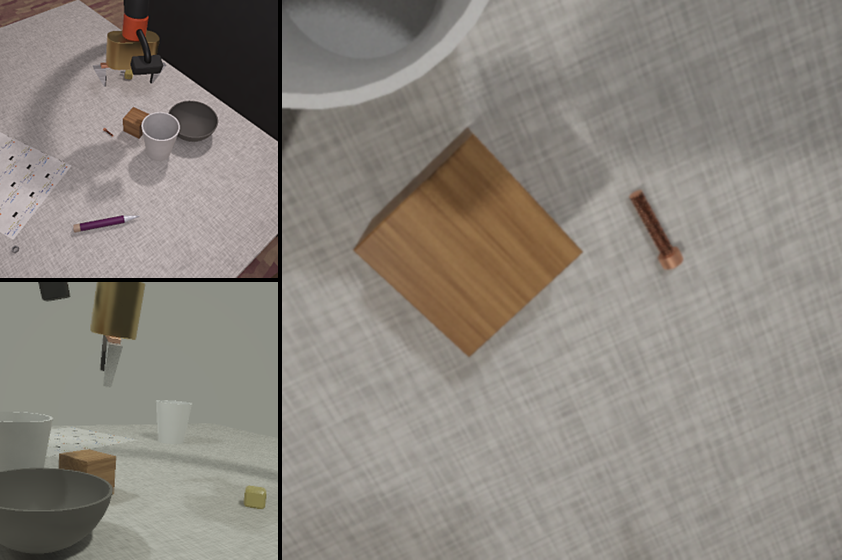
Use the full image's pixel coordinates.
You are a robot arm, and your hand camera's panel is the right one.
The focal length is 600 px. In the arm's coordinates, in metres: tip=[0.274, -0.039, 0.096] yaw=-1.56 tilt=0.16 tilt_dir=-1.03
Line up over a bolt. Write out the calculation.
Bolt: pixel (656, 232)
Going straight down, the gripper lands at: (517, 299)
Offset right in the picture ≈ 0.061 m
Offset up in the picture ≈ 0.012 m
Picture right, in the arm's axes = (cos(yaw), sin(yaw)) = (cos(-1.56), sin(-1.56)) = (0.011, -1.000)
Picture up, in the arm's axes = (-sin(yaw), cos(yaw)) = (1.000, 0.011)
Move = offset right * picture right + offset up * picture up = 0.061 * (0.011, -1.000) + 0.012 * (1.000, 0.011) = (0.013, -0.061) m
Target = tip + move = (0.274, -0.039) + (0.013, -0.061) = (0.287, -0.100) m
Length of the move = sqrt(0.013^2 + (-0.061)^2) = 0.062 m
Lined up before moving (within 0.02 m)? 0.062 >= 0.02, so no
